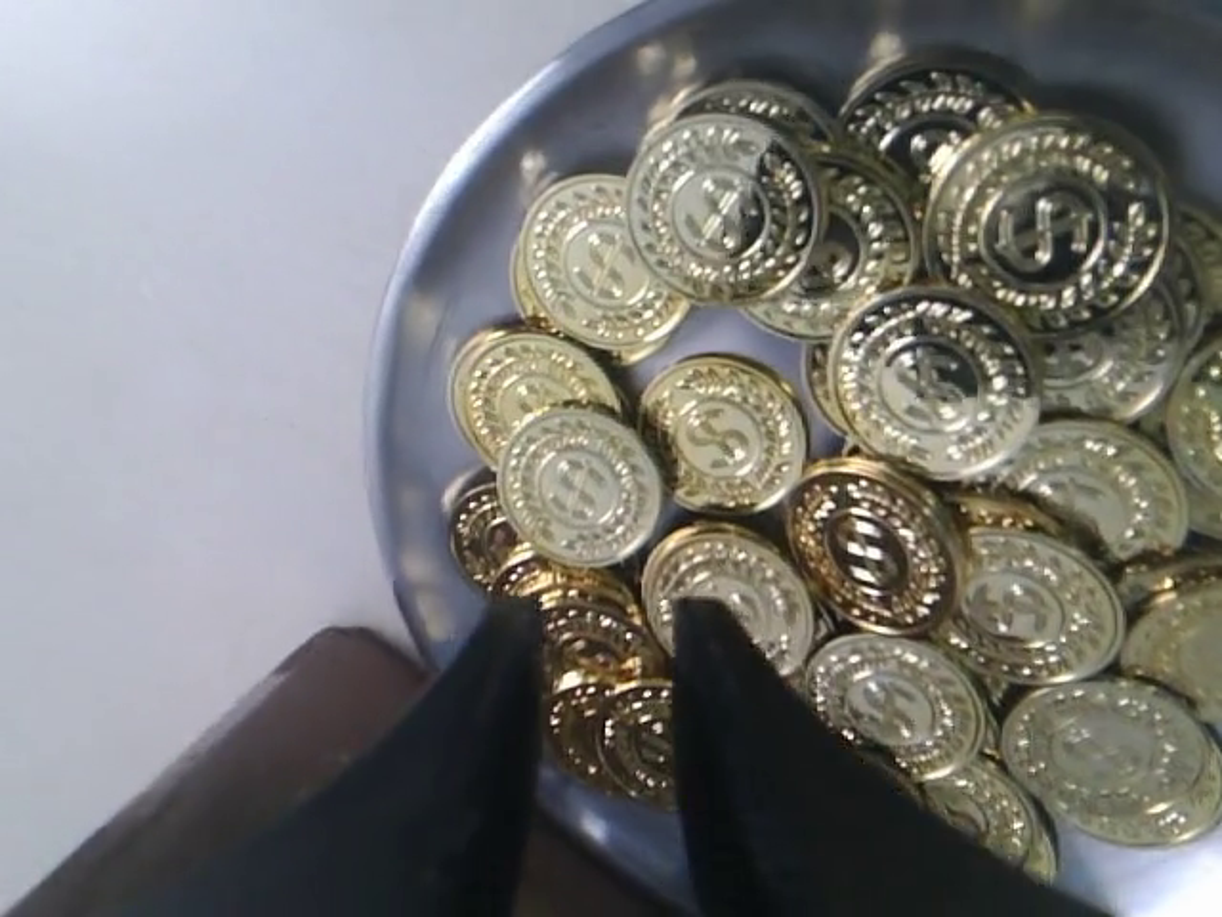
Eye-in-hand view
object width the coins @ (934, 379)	0.030 meters
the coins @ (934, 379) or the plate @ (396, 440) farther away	The plate
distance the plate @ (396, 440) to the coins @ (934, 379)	0.107 meters
